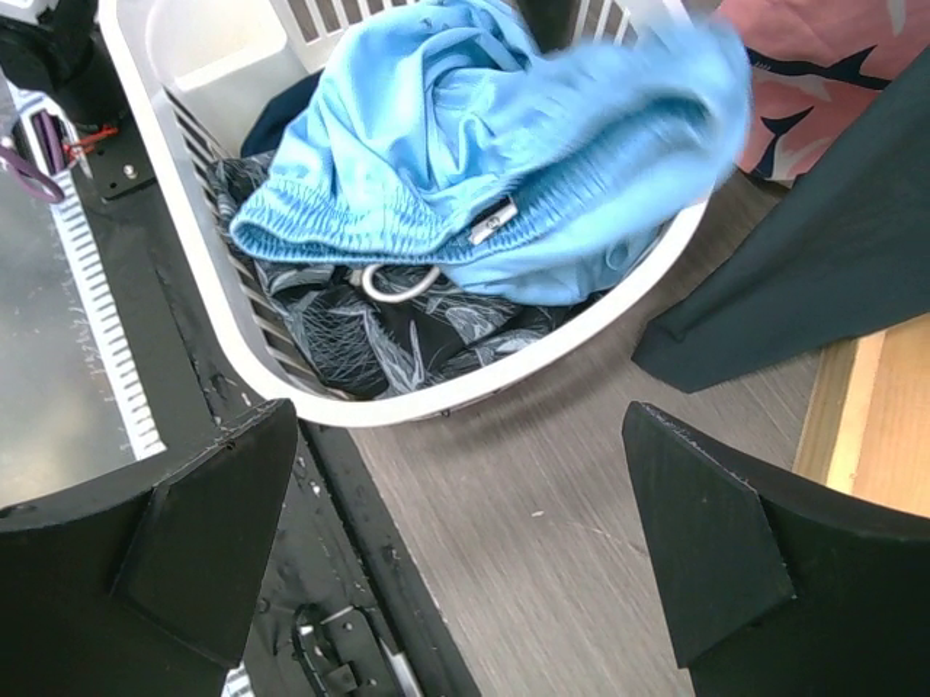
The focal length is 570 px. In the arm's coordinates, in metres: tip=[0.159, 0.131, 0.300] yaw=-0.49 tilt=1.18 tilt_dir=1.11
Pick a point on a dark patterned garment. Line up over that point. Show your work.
Dark patterned garment: at (369, 349)
Where the gripper would land: (486, 487)
Gap right in the picture ≈ -0.070 m
Gap up in the picture ≈ 0.078 m
Picture right, in the arm's axes = (cos(yaw), sin(yaw)) = (cos(-0.49), sin(-0.49)) = (0.882, -0.471)
Picture up, in the arm's axes = (-sin(yaw), cos(yaw)) = (0.471, 0.882)
Move = gap right × picture right + gap up × picture up = -0.070 × (0.882, -0.471) + 0.078 × (0.471, 0.882) = (-0.025, 0.102) m
Goal = tip + move = (0.159, 0.131) + (-0.025, 0.102) = (0.134, 0.233) m
Distance to move = √((-0.025)² + 0.102²) = 0.105 m
Lined up to begin with (within 0.02 m)? 0.105 ≥ 0.02, so no
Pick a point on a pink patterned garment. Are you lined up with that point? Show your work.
Pink patterned garment: at (824, 57)
Where the gripper would land: (486, 487)
Gap right in the picture ≈ 0.220 m
Gap up in the picture ≈ 0.258 m
Picture right, in the arm's axes = (cos(yaw), sin(yaw)) = (cos(-0.49), sin(-0.49)) = (0.882, -0.471)
Picture up, in the arm's axes = (-sin(yaw), cos(yaw)) = (0.471, 0.882)
Move = gap right × picture right + gap up × picture up = 0.220 × (0.882, -0.471) + 0.258 × (0.471, 0.882) = (0.316, 0.124) m
Goal = tip + move = (0.159, 0.131) + (0.316, 0.124) = (0.475, 0.255) m
Distance to move = √(0.316² + 0.124²) = 0.339 m
Lined up (within 0.02 m)? 0.339 ≥ 0.02, so no
